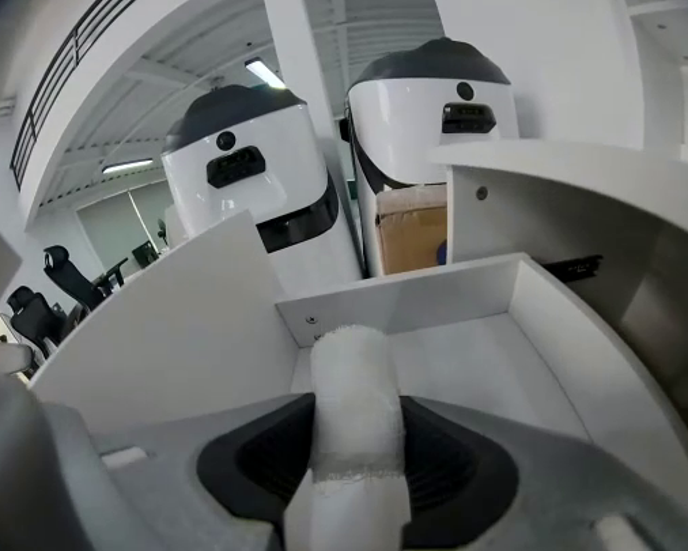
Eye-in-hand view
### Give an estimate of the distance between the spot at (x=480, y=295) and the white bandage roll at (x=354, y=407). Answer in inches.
Just about 8.1 in.

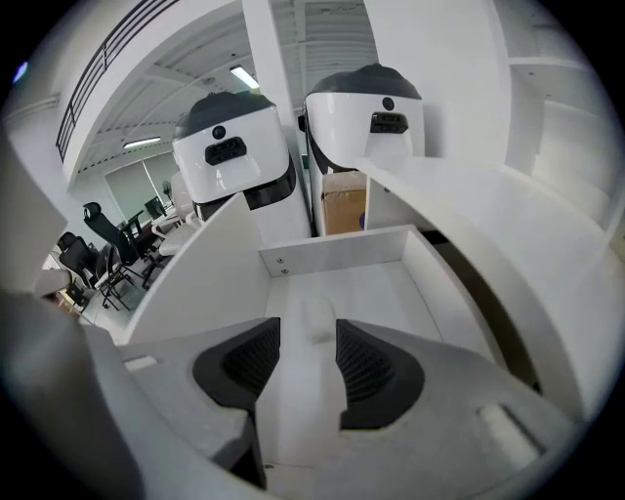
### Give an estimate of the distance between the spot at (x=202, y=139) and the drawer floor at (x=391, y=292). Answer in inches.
Just about 29.9 in.

